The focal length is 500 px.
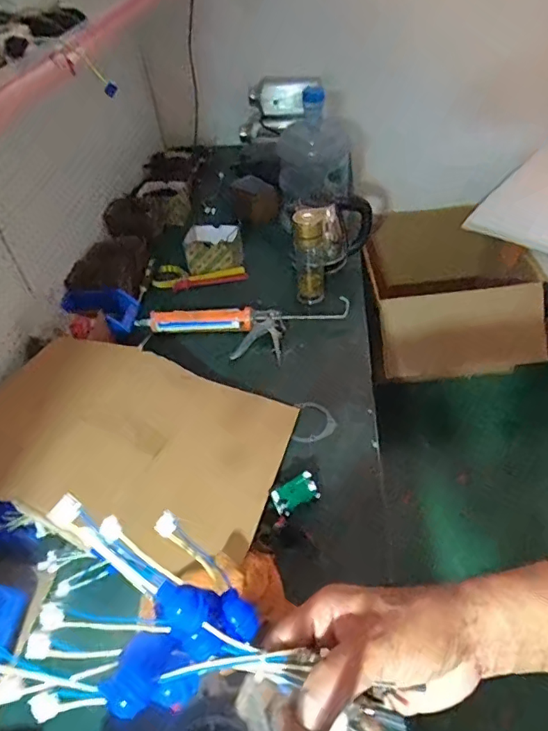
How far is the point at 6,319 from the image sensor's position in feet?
3.42

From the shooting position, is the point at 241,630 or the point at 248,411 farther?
the point at 248,411

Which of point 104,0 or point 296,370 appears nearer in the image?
point 296,370

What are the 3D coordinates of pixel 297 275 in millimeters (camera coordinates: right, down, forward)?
(60, -233, 1302)

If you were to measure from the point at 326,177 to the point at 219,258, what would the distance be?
372 millimetres

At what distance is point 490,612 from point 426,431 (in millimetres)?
1623

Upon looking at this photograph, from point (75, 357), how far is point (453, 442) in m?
1.39

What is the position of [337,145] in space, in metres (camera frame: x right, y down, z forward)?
(0.181, -0.624, 1.427)

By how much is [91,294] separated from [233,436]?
23.24 inches

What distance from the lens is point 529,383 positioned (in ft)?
6.24

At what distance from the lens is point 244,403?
1.02 meters

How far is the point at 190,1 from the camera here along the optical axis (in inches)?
56.76

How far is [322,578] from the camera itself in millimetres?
784

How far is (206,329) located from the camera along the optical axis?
4.027ft

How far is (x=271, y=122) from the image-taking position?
1.95 meters

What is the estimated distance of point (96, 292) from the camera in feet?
4.20

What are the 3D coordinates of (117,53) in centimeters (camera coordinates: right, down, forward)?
(-54.4, -108.5, 175.0)

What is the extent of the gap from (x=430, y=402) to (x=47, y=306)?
1.36 m

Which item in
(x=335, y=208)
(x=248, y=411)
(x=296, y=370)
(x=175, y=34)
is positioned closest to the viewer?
(x=248, y=411)

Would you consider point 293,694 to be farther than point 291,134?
No

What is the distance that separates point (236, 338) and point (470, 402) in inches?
42.02

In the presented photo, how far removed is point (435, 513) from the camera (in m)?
1.49

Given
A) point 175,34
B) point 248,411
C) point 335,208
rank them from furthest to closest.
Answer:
point 175,34, point 335,208, point 248,411
